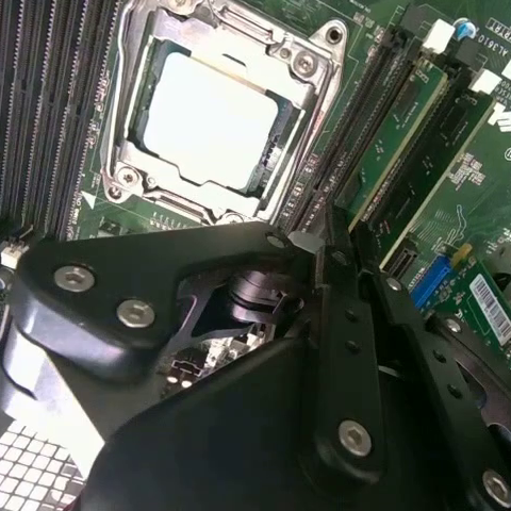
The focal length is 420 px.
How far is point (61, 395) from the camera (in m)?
0.069
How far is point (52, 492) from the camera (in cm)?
18.3
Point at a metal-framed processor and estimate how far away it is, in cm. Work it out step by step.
Location: (220, 121)
Endpoints: (113, 97), (319, 127)
Apparent size = √((319 − 113)² + (127 − 97)²) = 208 px
True size ≈ 7.8 cm
Distance = focal length × true size ÷ apparent size = 420 × 7.8 ÷ 208 = 15.8 cm
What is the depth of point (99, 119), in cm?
16.4
